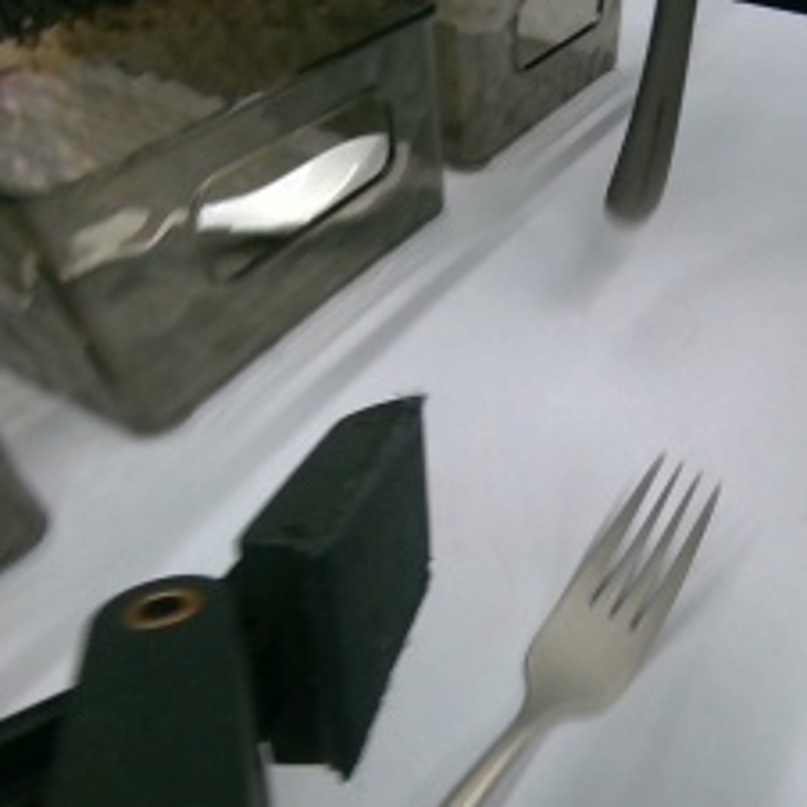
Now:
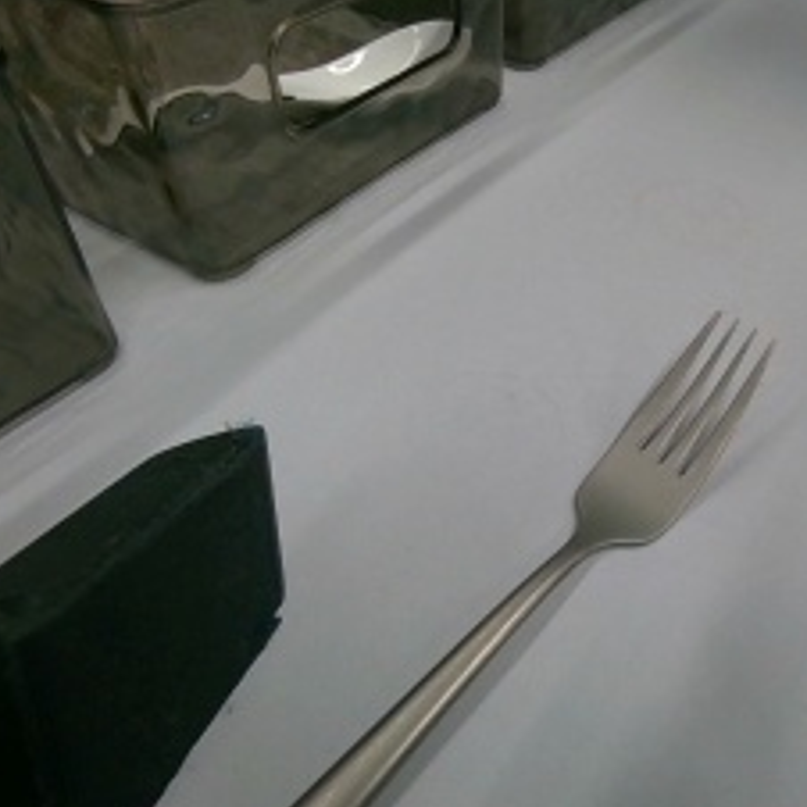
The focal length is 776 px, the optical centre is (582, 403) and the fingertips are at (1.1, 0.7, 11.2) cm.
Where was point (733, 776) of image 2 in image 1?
out of view
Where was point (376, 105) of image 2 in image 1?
[311, 239]
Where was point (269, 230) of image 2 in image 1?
[206, 375]
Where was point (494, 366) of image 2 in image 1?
[440, 512]
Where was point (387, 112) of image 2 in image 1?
[323, 241]
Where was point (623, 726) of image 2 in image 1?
out of view
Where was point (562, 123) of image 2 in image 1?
[507, 228]
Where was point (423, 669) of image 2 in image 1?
out of view
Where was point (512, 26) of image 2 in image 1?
[451, 128]
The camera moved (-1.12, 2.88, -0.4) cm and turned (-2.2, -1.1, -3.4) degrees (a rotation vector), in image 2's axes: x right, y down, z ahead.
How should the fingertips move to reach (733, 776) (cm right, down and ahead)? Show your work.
In image 1: out of view, so can't triangulate
Depth by eye ≈ 14.2 cm
Right of the camera = (x - centre x) * depth / focal length = (733 - 582) * 14.2 / 776 = 2.8 cm
Down from the camera = (y - centre y) * depth / focal length = (776 - 403) * 14.2 / 776 = 6.8 cm
Offset = (right, down, depth) - fingertips = (2.8, 6.8, 14.2) - (1.1, 0.7, 11.2) = (1.7, 6.1, 3.0) cm
Would the fingertips close on that exact spot? no
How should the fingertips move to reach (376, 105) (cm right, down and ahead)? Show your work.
In image 1: (311, 239)
Lens distortion: small
With the camera's turn undone = (311, 239) rotated by (2.2, 1.1, 3.4) degrees = (336, 193)
Parallax in y = 193 - 105 = 88 px
Pixels from centre = 193 - 403 = -210 px
Depth = (focal length * move down - pixels from centre * move ahead) / parallax = (776 * 2.88 - (-210) * (-0.4)) / 88 = (2234.88 - 84) / 88 = 2150.88 / 88 = 24.4 cm
Right of the camera = (x - centre x) * depth / focal length = (376 - 582) * 24.4 / 776 = -6.5 cm
Down from the camera = (y - centre y) * depth / focal length = (105 - 403) * 24.4 / 776 = -9.4 cm
Offset = (right, down, depth) - fingertips = (-6.5, -9.4, 24.4) - (1.1, 0.7, 11.2) = (-7.6, -10.1, 13.2) cm
Would the fingertips close on that exact spot? no
